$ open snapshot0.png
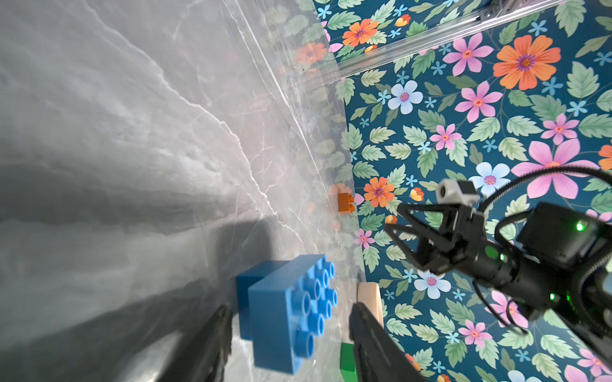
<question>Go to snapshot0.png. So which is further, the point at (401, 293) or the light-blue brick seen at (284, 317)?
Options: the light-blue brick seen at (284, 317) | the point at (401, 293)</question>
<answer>the point at (401, 293)</answer>
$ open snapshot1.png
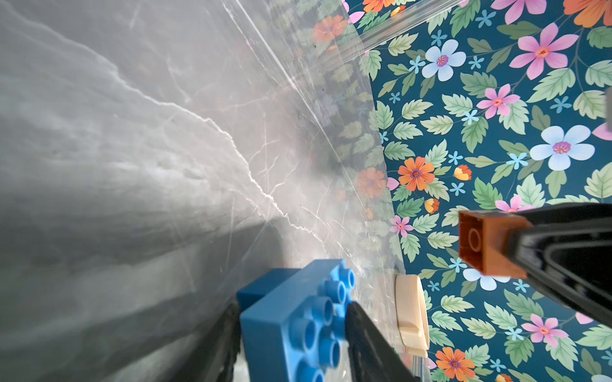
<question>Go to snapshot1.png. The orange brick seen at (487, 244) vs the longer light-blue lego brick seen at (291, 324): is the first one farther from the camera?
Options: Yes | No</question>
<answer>Yes</answer>
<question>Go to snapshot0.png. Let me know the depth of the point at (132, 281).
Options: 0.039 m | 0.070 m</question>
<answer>0.070 m</answer>
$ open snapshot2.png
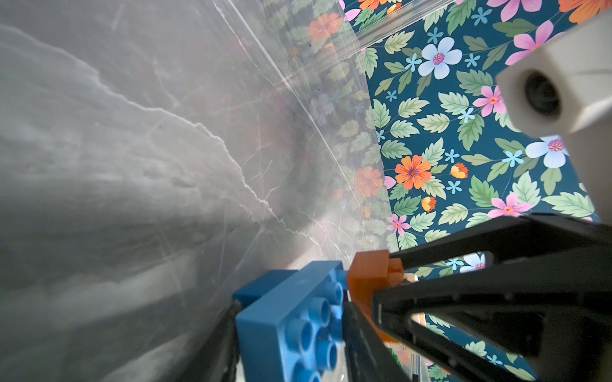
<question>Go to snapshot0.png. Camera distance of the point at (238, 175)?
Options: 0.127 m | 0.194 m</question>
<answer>0.127 m</answer>
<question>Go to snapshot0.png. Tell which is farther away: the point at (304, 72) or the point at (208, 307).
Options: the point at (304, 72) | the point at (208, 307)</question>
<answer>the point at (304, 72)</answer>
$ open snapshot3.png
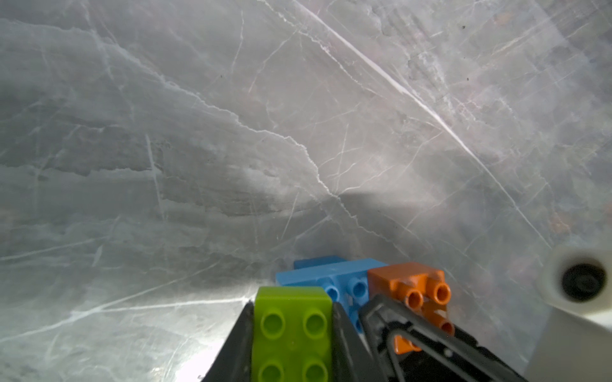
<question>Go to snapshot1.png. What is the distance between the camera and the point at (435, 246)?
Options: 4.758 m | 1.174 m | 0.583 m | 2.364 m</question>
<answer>0.583 m</answer>
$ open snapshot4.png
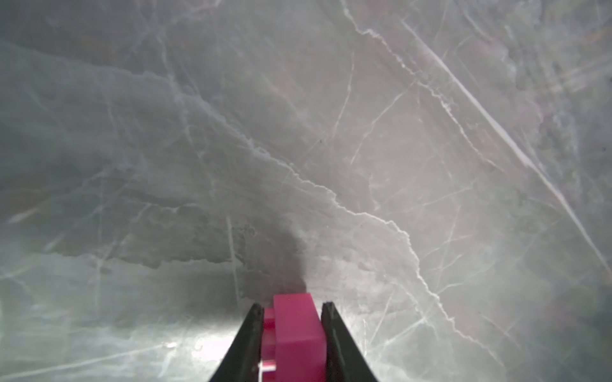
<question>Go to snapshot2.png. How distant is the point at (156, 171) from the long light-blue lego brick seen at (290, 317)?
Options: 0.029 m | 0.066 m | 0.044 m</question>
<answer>0.066 m</answer>
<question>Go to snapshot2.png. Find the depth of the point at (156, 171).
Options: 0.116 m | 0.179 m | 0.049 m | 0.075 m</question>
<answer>0.075 m</answer>
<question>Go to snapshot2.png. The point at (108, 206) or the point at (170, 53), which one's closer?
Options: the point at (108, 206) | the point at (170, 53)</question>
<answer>the point at (108, 206)</answer>
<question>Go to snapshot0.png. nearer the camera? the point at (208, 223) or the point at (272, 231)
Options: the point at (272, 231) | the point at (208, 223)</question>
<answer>the point at (208, 223)</answer>
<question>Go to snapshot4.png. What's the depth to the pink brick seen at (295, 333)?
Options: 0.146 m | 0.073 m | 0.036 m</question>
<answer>0.073 m</answer>
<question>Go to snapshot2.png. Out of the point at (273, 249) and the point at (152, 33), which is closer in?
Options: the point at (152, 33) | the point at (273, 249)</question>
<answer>the point at (152, 33)</answer>
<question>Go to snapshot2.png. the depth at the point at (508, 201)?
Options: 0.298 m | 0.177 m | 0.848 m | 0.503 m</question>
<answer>0.503 m</answer>
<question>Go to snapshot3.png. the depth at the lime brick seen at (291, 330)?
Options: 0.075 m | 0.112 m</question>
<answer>0.075 m</answer>
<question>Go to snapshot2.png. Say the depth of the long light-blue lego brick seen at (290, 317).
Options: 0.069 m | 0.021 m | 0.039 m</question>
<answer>0.069 m</answer>
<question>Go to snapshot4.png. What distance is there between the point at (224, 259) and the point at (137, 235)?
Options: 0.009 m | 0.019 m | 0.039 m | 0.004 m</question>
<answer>0.039 m</answer>
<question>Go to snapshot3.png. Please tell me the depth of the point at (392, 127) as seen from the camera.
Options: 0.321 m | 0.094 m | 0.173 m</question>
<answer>0.173 m</answer>
